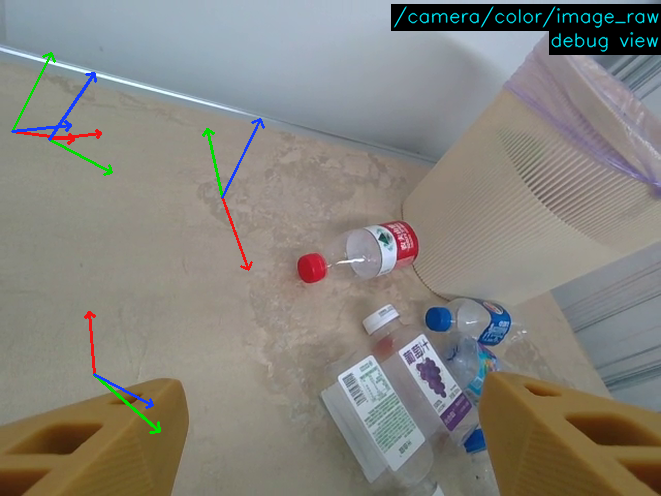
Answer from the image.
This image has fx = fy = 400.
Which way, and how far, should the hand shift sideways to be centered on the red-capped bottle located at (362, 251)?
The side-to-side move that centers the gripper on the red-capped bottle located at (362, 251) is 3.9 centimeters to the right.

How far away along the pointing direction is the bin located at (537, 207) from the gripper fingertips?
The fingertips would draw level with the bin located at (537, 207) after a forward move of 34.8 centimeters.

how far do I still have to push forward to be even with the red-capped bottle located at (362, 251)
In the pointing direction, the distance still to close between the jaws and the red-capped bottle located at (362, 251) is 35.7 centimeters.

